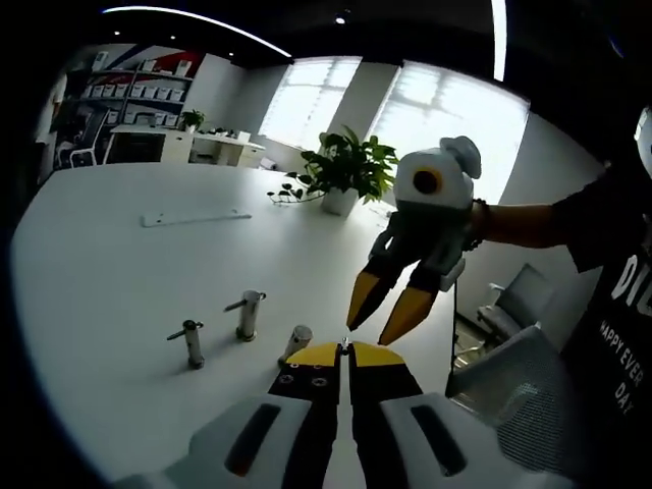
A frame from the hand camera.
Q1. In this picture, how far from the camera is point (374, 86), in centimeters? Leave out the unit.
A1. 233.0

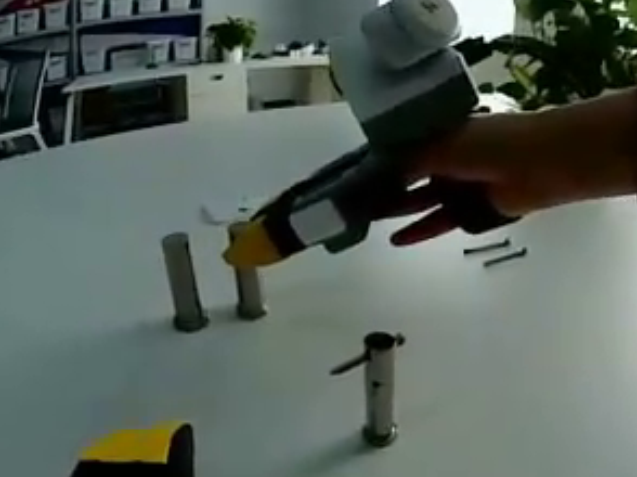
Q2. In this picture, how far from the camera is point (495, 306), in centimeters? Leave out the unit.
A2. 31.9

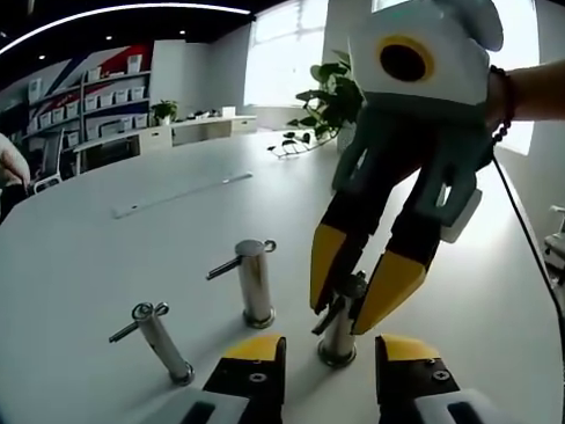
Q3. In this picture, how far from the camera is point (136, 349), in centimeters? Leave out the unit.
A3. 14.0

